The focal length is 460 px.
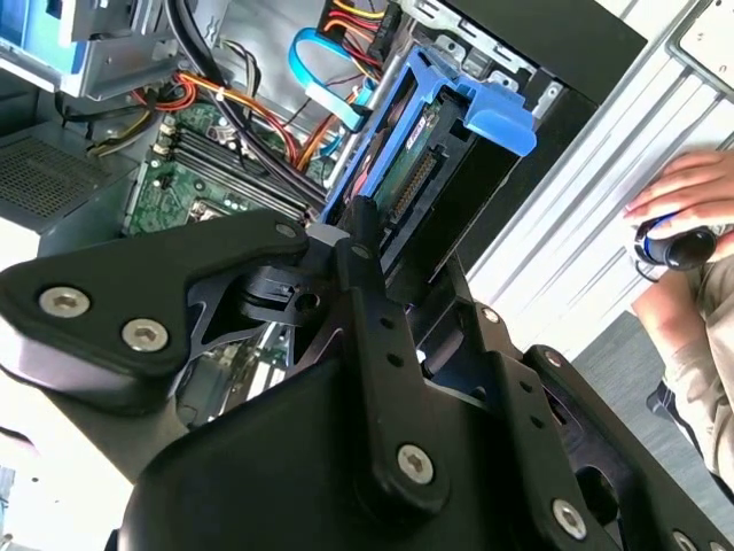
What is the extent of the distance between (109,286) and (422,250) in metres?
0.086

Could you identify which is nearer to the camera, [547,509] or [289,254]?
[547,509]

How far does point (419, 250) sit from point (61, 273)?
3.58 inches

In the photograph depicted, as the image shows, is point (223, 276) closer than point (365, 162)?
Yes

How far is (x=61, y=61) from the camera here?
23.5 cm

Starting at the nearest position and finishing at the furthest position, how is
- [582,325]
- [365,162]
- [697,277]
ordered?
[365,162] → [582,325] → [697,277]

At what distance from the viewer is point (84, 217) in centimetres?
36.0

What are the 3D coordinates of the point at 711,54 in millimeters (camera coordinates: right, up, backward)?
(281, 177, -365)

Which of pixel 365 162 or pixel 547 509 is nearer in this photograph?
pixel 547 509

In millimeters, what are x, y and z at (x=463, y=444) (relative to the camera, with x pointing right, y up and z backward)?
(17, -31, -81)

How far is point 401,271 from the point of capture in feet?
0.451

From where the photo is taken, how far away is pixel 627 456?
0.092 meters

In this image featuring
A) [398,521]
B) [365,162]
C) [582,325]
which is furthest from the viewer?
[582,325]

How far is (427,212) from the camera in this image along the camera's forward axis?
5.12 inches

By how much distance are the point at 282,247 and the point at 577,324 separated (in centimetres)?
49.7

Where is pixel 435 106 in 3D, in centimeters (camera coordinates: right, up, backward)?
(2.0, 4.8, -13.0)

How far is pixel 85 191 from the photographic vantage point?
0.362 meters

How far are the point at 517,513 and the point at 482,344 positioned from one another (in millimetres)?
44

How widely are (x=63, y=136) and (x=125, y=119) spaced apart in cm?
6.0

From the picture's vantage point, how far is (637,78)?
0.389 meters

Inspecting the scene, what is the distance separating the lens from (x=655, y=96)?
0.396 meters

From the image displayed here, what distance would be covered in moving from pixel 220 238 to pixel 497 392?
66 millimetres

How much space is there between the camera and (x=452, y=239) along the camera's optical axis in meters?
0.134
